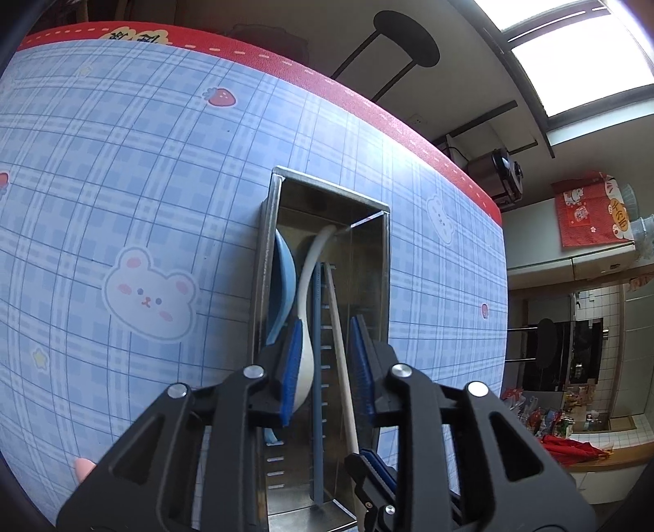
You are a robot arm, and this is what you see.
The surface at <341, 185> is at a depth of 227 millimeters.
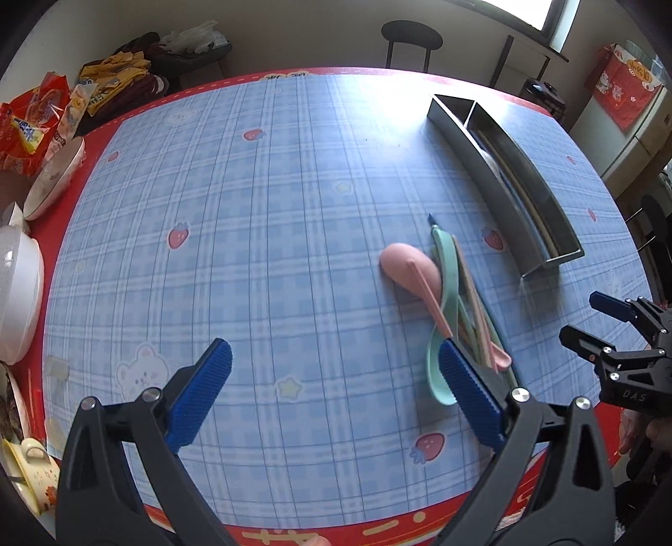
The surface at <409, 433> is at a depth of 164 millimeters.
